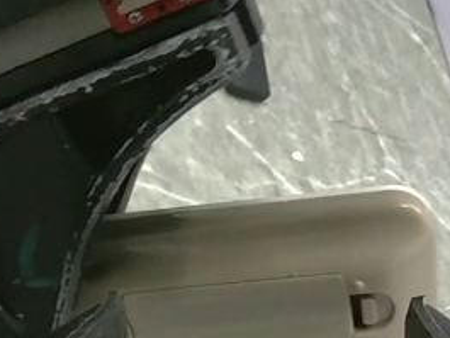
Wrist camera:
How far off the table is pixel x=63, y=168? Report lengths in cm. Around 22.9 centimeters
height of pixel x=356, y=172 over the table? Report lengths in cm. Around 0.0 centimeters
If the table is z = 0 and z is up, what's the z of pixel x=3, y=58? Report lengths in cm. Around 24.0 centimeters
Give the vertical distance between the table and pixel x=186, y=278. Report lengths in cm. Around 21.4 centimeters
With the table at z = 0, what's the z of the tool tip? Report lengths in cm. Around 23.2 centimeters
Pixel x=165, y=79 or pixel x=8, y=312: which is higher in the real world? Pixel x=165, y=79
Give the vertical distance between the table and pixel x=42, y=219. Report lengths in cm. Around 21.5 centimeters
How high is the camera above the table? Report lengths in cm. Around 34.5 centimeters
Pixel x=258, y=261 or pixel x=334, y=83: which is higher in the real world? Pixel x=258, y=261
